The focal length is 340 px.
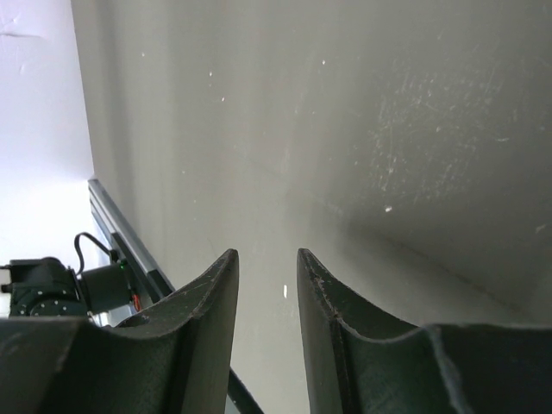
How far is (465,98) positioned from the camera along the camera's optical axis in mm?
100

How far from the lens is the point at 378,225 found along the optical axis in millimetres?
134

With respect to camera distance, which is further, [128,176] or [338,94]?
[128,176]

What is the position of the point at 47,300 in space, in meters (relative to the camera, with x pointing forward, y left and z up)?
(0.393, 0.269, -0.107)

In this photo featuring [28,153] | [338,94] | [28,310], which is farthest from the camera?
[28,153]

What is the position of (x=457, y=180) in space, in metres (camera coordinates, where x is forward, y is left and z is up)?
(0.106, -0.057, 0.009)

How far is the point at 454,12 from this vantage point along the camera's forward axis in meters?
0.097

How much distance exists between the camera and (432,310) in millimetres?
122

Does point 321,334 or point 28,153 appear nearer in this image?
point 321,334

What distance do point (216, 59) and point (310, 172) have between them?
10.4 centimetres

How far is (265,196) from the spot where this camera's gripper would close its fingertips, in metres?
0.052

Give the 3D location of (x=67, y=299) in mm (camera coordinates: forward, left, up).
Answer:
(409, 255, -110)

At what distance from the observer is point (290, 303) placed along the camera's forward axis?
19.3 cm

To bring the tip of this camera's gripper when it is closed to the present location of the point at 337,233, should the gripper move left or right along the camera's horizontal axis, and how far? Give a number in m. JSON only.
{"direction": "right", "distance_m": 0.032}

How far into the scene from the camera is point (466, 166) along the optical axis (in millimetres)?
103

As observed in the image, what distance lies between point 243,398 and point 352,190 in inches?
8.60

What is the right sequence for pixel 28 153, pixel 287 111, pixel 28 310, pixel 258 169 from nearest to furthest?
pixel 287 111
pixel 258 169
pixel 28 310
pixel 28 153

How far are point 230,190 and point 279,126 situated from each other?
68mm

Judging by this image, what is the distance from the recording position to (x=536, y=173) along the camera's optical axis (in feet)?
0.293

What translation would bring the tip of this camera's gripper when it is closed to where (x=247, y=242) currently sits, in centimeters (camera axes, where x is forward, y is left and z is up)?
(7.0, 1.5, -0.1)

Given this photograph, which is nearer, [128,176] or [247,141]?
[247,141]

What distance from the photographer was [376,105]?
4.88 inches

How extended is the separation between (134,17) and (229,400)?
35.3 cm

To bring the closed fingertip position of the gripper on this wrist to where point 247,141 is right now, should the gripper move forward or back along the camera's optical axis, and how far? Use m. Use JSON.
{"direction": "forward", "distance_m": 0.046}

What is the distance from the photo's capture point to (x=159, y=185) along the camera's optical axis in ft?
1.107

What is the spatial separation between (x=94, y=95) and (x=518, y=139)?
0.544 metres

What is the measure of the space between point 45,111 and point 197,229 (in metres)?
0.503
